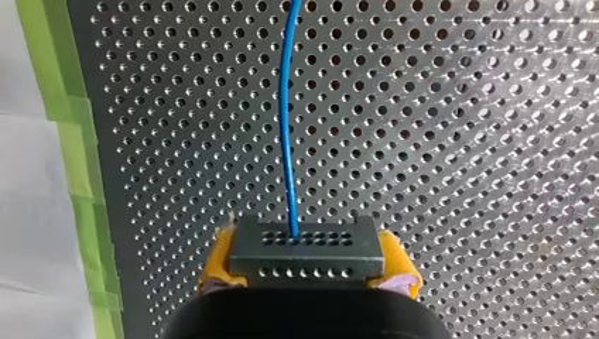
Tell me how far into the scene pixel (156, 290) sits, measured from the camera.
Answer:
Seen from the camera, pixel (156, 290) lies at a depth of 0.492 m.
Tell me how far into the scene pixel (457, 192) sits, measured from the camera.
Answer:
Seen from the camera, pixel (457, 192) lies at a depth of 0.373 m.
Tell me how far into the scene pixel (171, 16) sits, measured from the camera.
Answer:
Seen from the camera, pixel (171, 16) lies at a depth of 0.356 m.
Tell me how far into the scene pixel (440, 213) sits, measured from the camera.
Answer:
Seen from the camera, pixel (440, 213) lies at a depth of 0.384 m.
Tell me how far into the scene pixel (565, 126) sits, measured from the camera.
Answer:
Seen from the camera, pixel (565, 126) lies at a depth of 0.334 m.
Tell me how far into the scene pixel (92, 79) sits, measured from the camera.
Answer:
Seen from the camera, pixel (92, 79) lies at a depth of 0.394 m.
